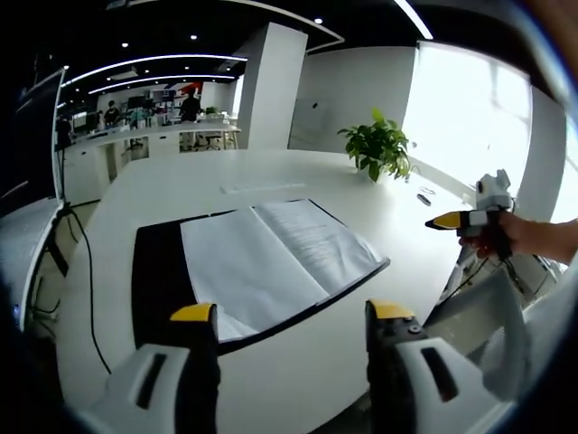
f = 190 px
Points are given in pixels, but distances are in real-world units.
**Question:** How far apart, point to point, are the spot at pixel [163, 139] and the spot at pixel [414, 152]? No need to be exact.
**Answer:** 314 cm.

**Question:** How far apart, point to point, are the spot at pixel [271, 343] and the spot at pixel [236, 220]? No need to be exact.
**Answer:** 29 cm.

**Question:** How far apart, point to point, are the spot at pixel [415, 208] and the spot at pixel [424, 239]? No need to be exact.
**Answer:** 29 cm.

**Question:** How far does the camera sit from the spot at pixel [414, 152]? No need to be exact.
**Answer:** 200 cm.

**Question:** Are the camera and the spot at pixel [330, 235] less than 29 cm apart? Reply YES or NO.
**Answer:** NO.

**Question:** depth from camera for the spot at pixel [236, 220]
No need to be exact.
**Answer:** 42 cm.

